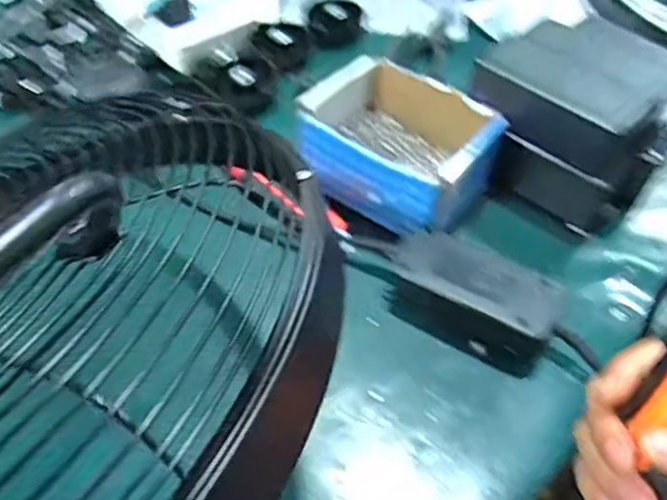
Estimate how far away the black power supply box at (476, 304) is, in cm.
47.4
